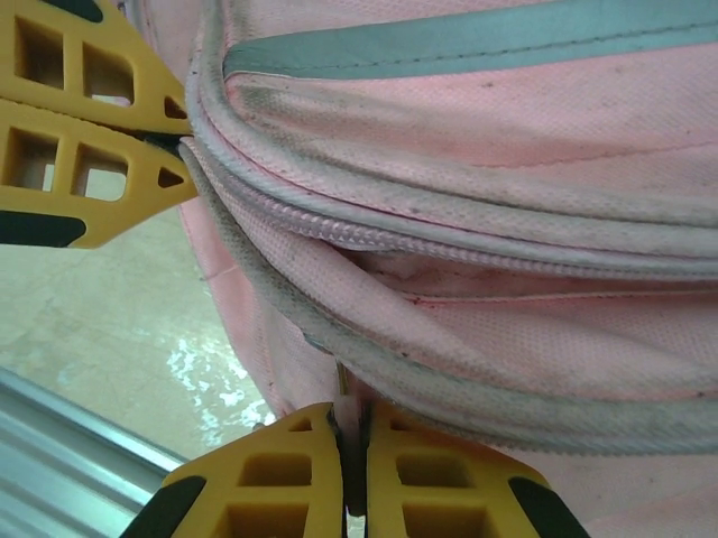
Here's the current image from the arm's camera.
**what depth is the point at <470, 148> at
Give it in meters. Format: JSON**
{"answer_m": 0.076}

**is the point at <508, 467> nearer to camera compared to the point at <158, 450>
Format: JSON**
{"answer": true}

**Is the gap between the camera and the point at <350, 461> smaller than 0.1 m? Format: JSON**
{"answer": true}

